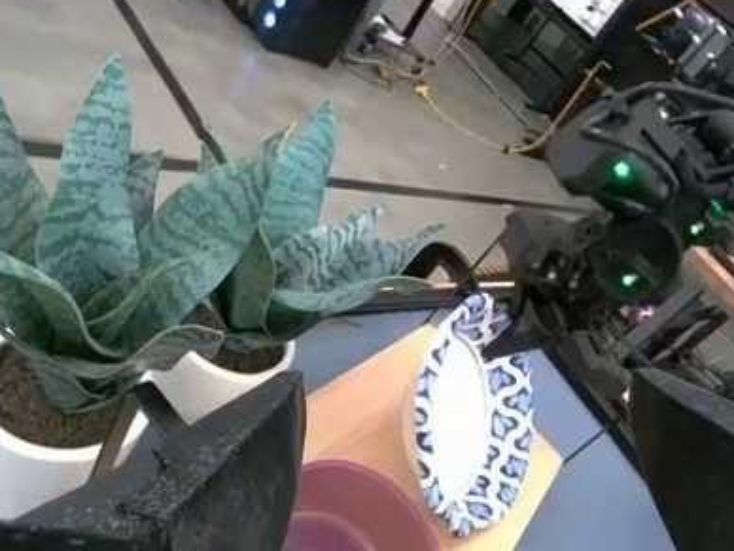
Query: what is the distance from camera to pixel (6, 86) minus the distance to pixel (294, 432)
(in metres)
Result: ~2.15 meters
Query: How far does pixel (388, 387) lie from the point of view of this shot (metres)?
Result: ~0.56 meters
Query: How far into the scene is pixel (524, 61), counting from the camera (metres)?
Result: ~5.10 meters
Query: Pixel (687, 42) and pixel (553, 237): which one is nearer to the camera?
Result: pixel (553, 237)
